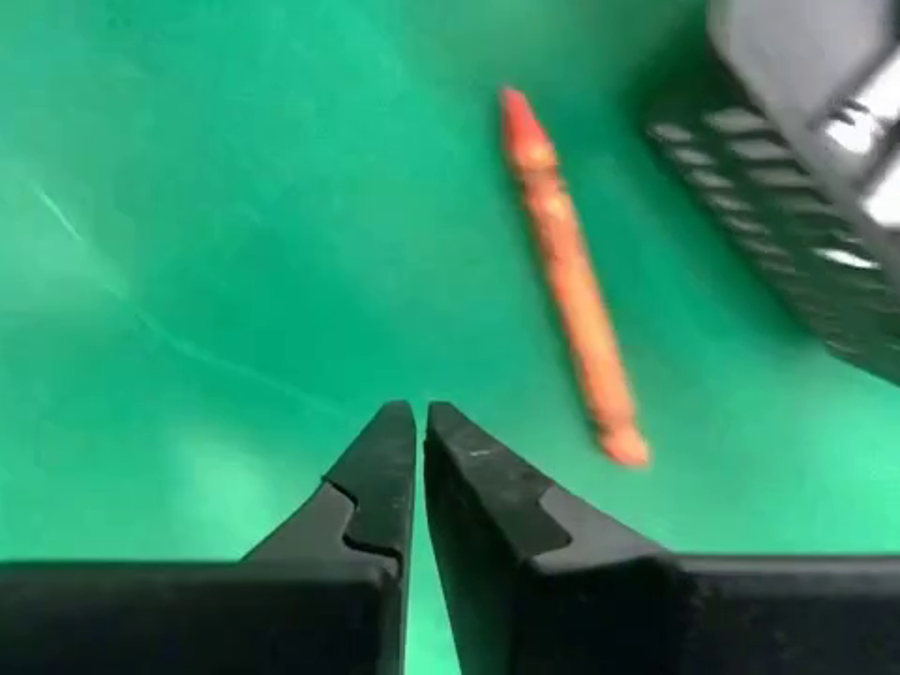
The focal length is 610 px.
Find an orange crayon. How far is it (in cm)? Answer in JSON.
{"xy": [569, 276], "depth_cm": 14.3}
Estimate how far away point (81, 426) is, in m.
0.136
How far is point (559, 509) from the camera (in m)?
0.068
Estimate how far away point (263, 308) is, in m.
0.139
